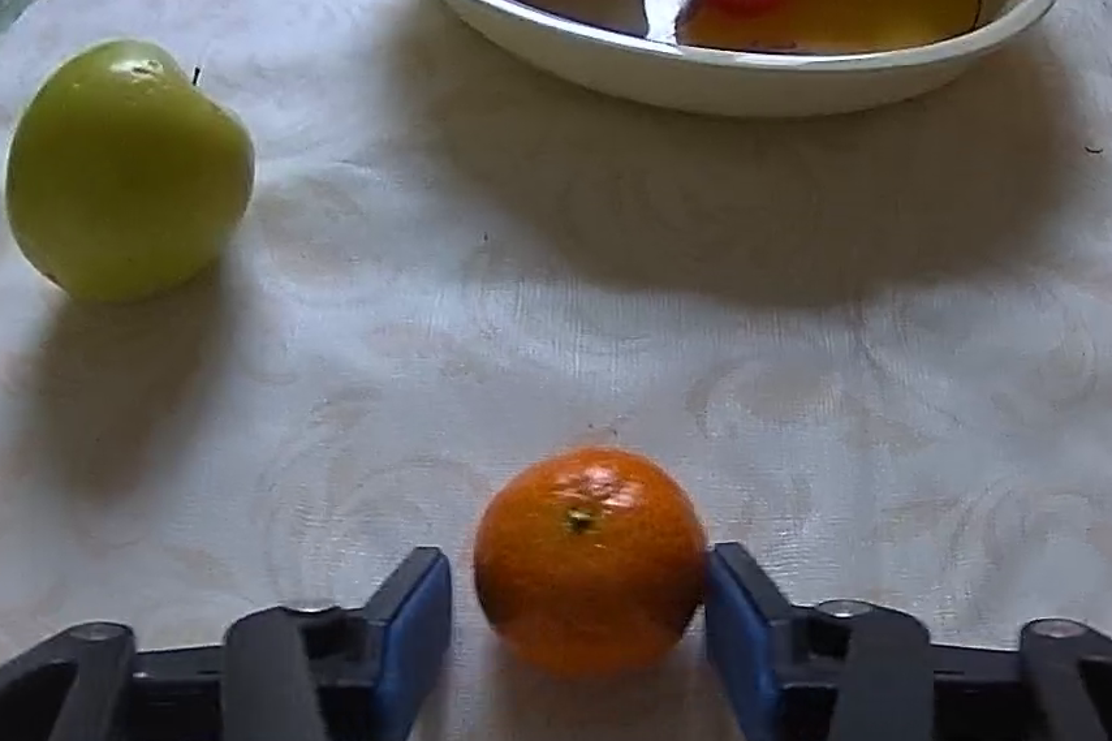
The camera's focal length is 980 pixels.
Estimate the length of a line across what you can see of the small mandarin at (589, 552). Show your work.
Actual size ~ 3.5 cm
Endpoints: (589, 447), (589, 677)
Size in pixels = 677 - 447 = 230 px
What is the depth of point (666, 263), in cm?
20.4
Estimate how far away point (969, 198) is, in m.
0.218
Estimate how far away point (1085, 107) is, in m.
0.240
